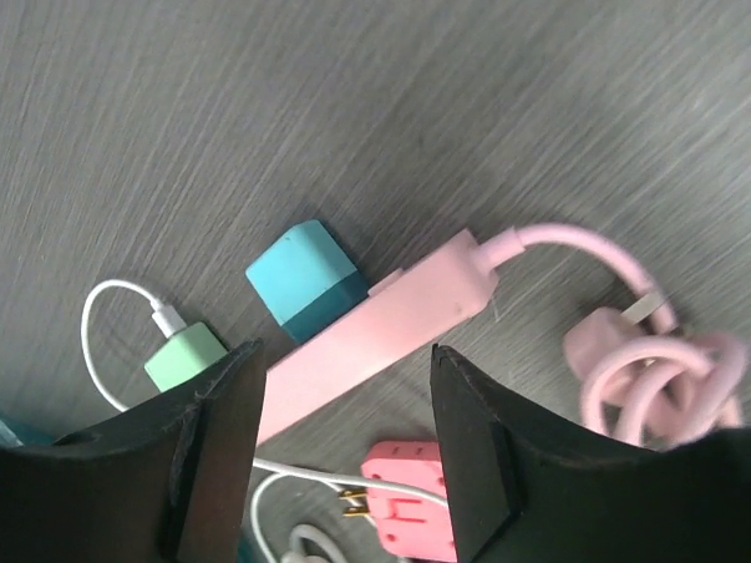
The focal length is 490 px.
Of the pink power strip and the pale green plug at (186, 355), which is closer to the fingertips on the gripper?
the pink power strip
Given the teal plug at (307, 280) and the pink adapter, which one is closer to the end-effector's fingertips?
the teal plug
